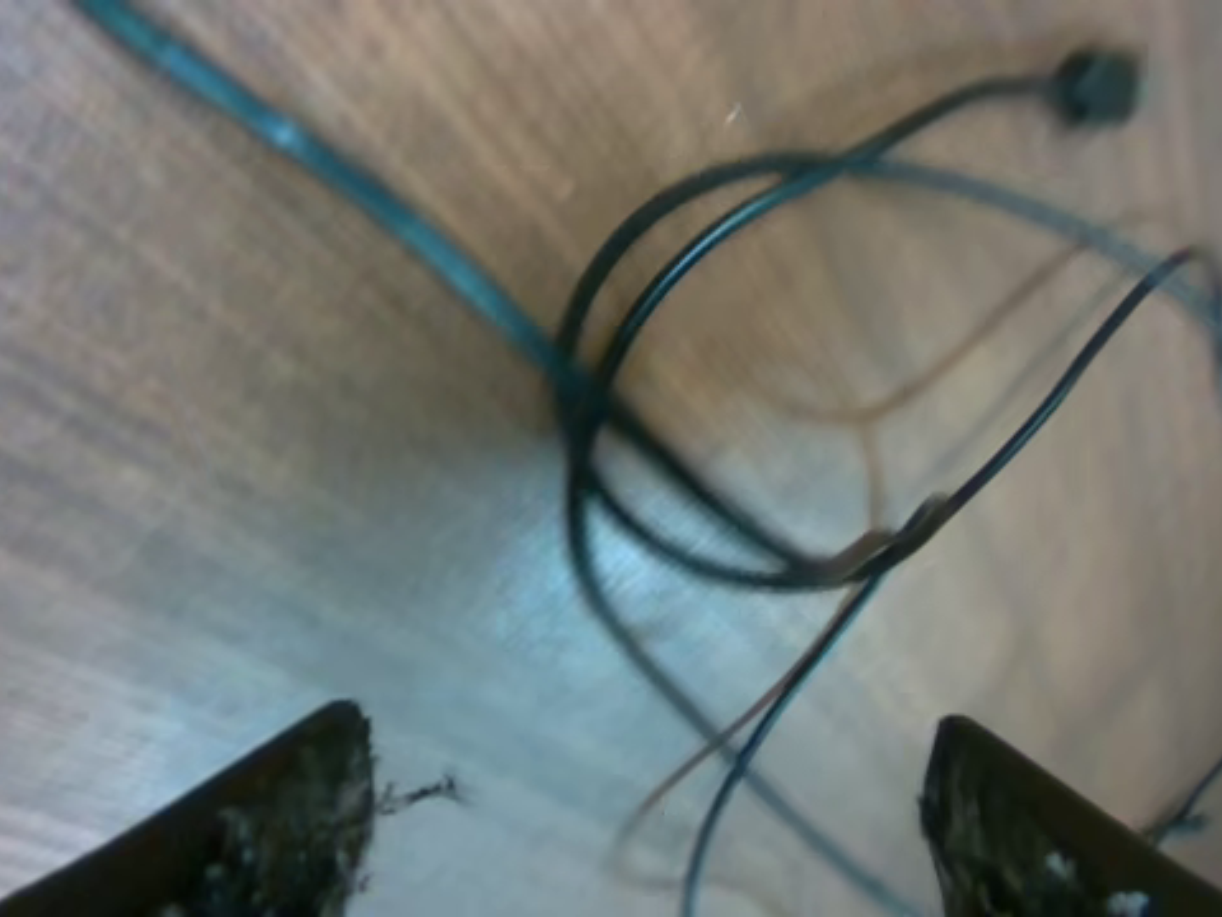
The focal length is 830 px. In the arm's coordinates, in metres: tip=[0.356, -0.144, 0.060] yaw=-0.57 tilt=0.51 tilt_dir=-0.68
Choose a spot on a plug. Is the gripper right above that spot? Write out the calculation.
Plug: at (1098, 75)
Where the gripper would land: (461, 472)
Error right in the picture ≈ 0.146 m
Error up in the picture ≈ 0.064 m
Picture right, in the arm's axes = (cos(yaw), sin(yaw)) = (cos(-0.57), sin(-0.57)) = (0.842, -0.540)
Picture up, in the arm's axes = (-sin(yaw), cos(yaw)) = (0.540, 0.842)
Move = error right × picture right + error up × picture up = 0.146 × (0.842, -0.540) + 0.064 × (0.540, 0.842) = (0.157, -0.025) m
Goal = tip + move = (0.356, -0.144) + (0.157, -0.025) = (0.513, -0.169) m
Distance to move = √(0.157² + (-0.025)²) = 0.159 m
Lined up (within 0.02 m)? 0.159 ≥ 0.02, so no
